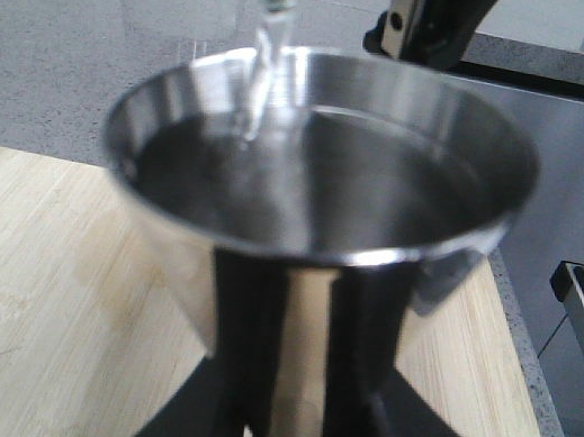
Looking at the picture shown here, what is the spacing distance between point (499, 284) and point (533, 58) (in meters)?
0.521

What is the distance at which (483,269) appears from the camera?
29.1cm

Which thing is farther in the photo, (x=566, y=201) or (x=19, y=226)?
(x=566, y=201)

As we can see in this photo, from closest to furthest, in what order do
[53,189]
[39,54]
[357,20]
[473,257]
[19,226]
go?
[473,257]
[19,226]
[53,189]
[39,54]
[357,20]

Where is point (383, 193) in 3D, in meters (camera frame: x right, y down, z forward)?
(0.018, -0.005, 0.111)

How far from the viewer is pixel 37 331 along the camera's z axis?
0.211 meters

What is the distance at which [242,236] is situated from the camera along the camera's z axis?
0.362 ft

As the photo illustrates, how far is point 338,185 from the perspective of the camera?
114mm

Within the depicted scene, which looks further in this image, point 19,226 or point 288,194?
point 19,226

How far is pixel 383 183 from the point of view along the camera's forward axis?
0.365 ft

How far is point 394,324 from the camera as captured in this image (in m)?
0.069

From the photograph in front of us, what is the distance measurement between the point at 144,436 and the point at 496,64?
29.51 inches

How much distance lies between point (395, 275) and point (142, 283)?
0.194 meters

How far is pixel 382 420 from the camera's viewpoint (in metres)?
0.077

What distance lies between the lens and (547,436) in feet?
0.737

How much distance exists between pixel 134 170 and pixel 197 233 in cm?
3.4

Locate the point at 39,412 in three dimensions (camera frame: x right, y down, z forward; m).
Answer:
(-0.083, 0.064, 0.186)

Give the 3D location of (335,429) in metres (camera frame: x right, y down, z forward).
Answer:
(0.006, 0.028, 0.076)

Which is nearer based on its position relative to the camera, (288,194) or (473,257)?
(473,257)

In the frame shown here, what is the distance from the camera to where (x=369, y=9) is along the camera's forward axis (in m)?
0.690

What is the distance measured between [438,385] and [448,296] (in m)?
0.164

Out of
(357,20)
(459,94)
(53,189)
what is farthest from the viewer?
(357,20)

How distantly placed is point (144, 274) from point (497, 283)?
0.604 ft
